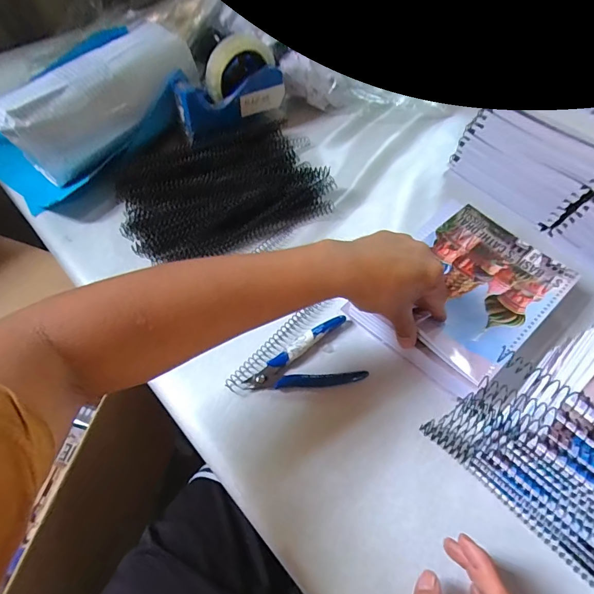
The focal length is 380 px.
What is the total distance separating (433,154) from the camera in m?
0.571

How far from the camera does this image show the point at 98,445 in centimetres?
44.8

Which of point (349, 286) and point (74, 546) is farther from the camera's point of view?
point (74, 546)

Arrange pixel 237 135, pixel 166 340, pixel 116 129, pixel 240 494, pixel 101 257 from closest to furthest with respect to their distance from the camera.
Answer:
pixel 166 340, pixel 240 494, pixel 101 257, pixel 116 129, pixel 237 135

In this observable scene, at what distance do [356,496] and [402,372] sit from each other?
0.410 feet

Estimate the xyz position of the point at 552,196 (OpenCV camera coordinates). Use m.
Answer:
(0.309, -0.122, 0.466)

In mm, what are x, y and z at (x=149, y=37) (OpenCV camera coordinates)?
(-194, -342, 507)

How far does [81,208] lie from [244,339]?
27.0 cm

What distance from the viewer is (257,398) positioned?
0.370 meters

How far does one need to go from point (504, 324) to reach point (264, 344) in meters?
0.240

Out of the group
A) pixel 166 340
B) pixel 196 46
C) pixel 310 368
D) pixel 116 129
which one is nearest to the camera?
pixel 166 340

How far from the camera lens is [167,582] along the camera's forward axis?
404 millimetres

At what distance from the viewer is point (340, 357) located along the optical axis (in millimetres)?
397

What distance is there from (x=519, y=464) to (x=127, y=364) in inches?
11.47

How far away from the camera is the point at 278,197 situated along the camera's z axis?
49.4 centimetres

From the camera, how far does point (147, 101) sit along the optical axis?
514mm

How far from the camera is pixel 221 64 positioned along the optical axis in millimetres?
514

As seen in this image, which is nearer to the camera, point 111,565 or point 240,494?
point 240,494

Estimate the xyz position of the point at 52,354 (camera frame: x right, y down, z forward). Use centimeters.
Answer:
(-13.2, 3.1, 20.8)

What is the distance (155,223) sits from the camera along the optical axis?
0.453m

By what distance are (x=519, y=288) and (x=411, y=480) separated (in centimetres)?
22.8

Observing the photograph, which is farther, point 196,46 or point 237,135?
point 196,46

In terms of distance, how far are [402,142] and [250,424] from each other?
1.545 feet
